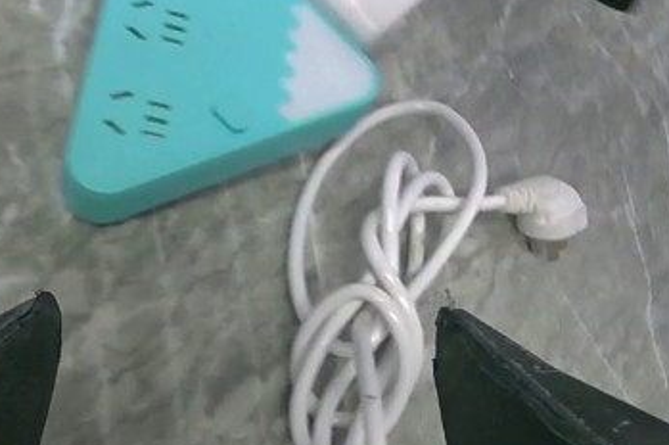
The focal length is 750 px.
Operator: To get rid of the teal power strip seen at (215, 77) with a single half-width crop, which side should I cut away, left or right?
1. right
2. left
Robot: 2
Operator: If the teal power strip were pushed to the right in the image, would it end up nearer the photo's centre?
1. no
2. yes
Robot: 2
